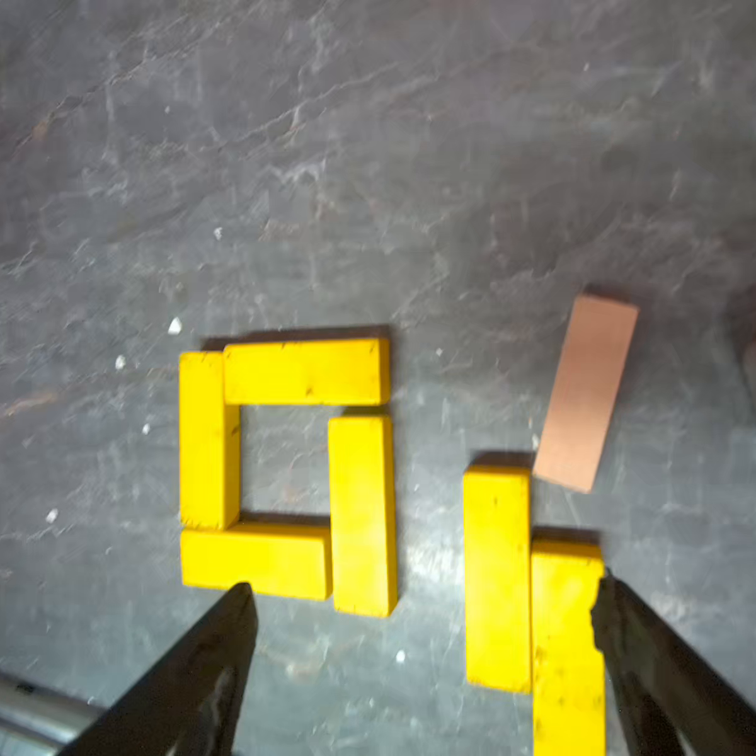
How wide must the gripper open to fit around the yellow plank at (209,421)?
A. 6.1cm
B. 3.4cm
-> B
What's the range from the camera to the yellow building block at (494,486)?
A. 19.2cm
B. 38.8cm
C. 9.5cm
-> A
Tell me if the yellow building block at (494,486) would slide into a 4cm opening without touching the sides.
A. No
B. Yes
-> B
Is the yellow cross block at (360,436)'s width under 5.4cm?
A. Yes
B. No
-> A
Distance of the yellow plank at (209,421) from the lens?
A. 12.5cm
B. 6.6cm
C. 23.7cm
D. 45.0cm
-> C
